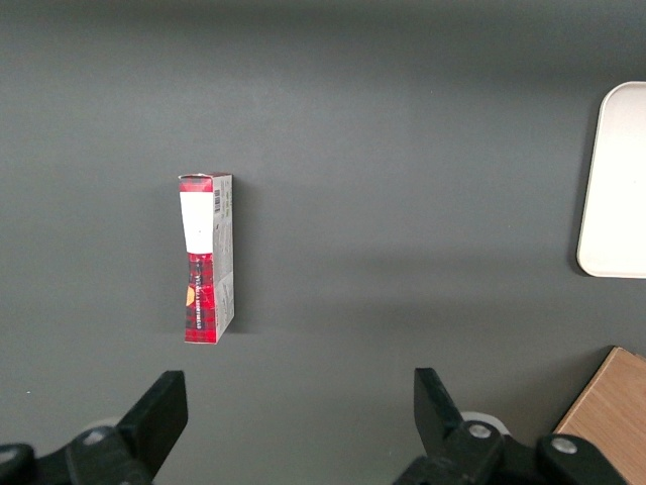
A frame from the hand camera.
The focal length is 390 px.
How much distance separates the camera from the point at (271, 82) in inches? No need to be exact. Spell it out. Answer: twenty inches
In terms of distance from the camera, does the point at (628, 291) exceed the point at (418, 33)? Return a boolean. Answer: true
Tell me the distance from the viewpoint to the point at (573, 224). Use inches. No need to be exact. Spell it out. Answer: twenty-one inches
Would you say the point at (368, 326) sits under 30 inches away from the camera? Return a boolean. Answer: true
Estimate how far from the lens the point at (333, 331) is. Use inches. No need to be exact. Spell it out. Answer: twenty-two inches
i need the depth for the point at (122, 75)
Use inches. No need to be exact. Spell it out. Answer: nineteen inches
